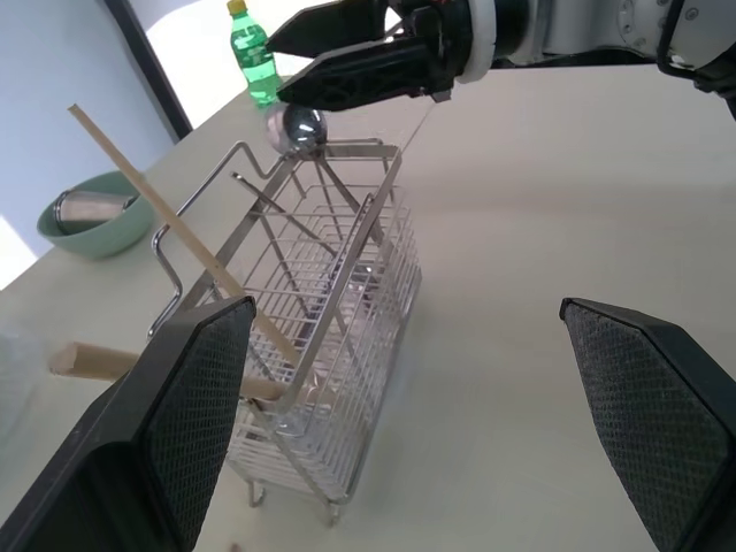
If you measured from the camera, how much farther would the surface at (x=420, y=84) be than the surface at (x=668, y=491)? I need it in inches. 6.3 inches
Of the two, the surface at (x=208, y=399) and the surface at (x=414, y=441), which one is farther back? The surface at (x=414, y=441)
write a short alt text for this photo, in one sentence a robot's wrist view of a wire utensil basket on a pale table, with another black gripper reaching in from above.
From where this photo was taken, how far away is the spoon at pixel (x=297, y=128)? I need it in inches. 12.5 inches
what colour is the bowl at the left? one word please green
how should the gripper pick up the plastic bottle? close gently around its middle so the thin plastic doesn't get crushed.
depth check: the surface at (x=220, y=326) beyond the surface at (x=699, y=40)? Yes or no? No
